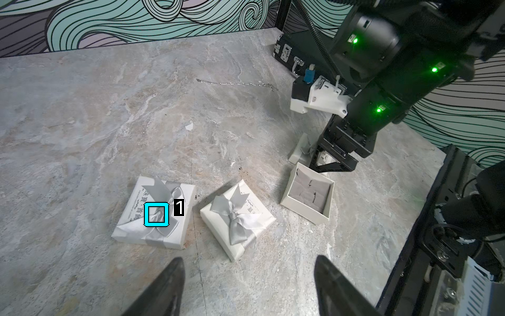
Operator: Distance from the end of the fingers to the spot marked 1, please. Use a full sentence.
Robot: The gap between the jaw tips and the spot marked 1 is about 6.2 inches.
